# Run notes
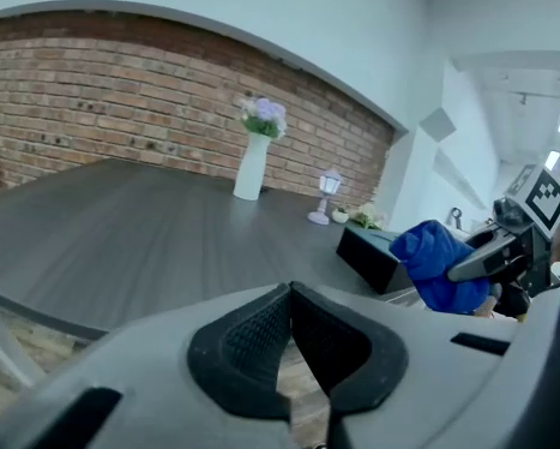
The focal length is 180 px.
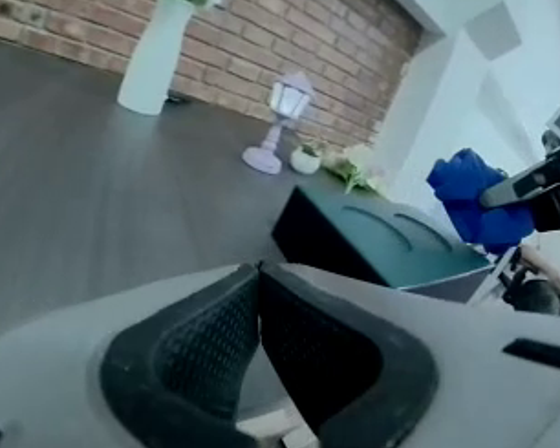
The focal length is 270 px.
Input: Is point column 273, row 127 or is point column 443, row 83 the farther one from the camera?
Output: point column 443, row 83
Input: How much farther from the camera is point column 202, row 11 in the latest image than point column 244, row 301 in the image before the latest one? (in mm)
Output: 500
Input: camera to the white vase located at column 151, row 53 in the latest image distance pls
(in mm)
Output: 393
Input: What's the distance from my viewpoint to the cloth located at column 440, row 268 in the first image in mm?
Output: 186
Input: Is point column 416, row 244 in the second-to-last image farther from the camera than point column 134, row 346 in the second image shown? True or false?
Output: true
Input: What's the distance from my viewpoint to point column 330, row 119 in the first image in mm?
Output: 922
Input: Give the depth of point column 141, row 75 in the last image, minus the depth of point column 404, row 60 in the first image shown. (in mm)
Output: -396
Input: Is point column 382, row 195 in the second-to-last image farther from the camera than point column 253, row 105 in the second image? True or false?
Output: true
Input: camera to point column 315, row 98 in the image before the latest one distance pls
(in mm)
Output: 833
